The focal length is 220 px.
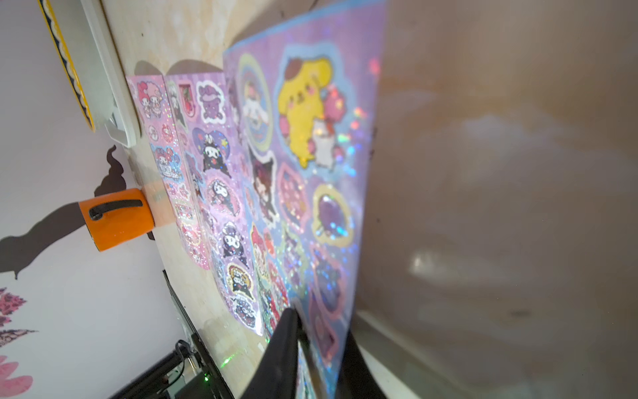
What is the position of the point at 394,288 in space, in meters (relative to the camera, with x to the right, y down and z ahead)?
(0.026, 0.028, 0.068)

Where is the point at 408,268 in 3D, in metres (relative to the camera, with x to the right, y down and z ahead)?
(0.027, 0.020, 0.063)

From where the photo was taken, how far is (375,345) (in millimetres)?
82

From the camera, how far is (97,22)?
0.701 feet

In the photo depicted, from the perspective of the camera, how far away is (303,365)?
0.095 m

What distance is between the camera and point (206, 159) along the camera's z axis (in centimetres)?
13.1

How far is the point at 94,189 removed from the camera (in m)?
0.464

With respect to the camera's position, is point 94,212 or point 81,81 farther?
point 94,212

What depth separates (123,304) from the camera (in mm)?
565

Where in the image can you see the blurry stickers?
(310, 172)

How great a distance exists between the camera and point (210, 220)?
6.18 inches

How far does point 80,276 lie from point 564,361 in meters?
0.720

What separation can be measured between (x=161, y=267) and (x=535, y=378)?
0.739 metres

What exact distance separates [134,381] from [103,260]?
0.379 m

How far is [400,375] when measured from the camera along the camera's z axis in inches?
3.06

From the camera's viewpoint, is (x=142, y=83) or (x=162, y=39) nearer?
(x=162, y=39)

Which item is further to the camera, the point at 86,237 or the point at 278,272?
the point at 86,237

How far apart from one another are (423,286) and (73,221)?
25.46 inches
